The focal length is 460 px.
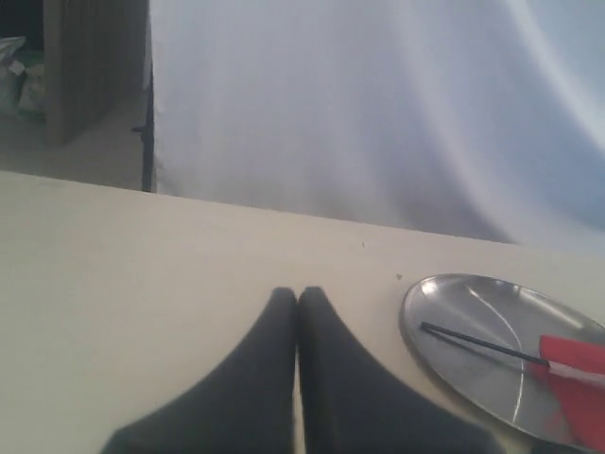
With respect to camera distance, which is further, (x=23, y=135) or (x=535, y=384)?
(x=23, y=135)

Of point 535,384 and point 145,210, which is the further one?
point 145,210

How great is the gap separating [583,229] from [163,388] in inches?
51.37

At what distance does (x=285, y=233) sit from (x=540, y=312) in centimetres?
34.5

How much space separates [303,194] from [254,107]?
254mm

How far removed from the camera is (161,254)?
1.806 ft

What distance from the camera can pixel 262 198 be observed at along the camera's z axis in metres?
1.164

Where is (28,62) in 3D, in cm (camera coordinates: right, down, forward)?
(-154.0, -80.9, 265.9)

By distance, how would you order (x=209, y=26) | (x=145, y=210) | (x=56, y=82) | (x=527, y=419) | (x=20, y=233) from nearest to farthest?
(x=527, y=419) → (x=20, y=233) → (x=145, y=210) → (x=209, y=26) → (x=56, y=82)

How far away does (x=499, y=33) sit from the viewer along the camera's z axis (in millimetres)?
1000

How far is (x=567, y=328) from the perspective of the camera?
0.565 meters

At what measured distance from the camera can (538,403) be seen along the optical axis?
44.0 cm

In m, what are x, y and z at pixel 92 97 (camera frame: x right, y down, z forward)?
(-1.228, -0.635, 2.759)

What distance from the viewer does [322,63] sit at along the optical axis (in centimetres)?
101.5

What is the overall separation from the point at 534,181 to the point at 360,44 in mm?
595

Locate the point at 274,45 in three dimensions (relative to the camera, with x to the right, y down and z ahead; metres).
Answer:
(-0.056, -0.339, 0.989)

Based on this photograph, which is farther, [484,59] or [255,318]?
[484,59]

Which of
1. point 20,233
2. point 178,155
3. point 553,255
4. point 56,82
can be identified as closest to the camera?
point 20,233

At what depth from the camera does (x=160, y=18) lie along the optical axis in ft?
3.107

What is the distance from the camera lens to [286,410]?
0.212 feet

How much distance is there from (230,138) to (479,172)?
63.1 centimetres

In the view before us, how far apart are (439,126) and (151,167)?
0.690 meters

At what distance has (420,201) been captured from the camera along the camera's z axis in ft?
3.984
